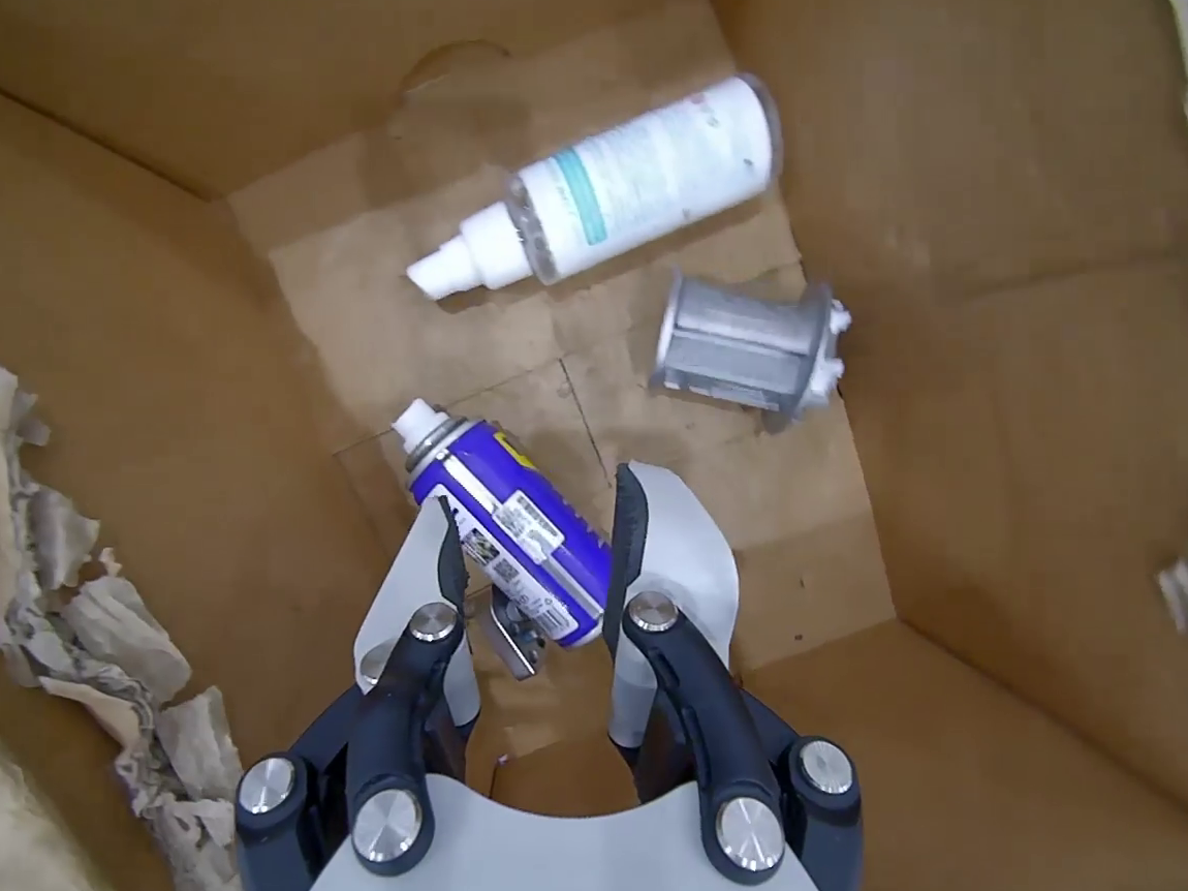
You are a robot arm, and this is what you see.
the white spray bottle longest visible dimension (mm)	144
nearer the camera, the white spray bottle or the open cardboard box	open cardboard box
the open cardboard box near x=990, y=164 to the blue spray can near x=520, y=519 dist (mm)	166
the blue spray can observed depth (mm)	187
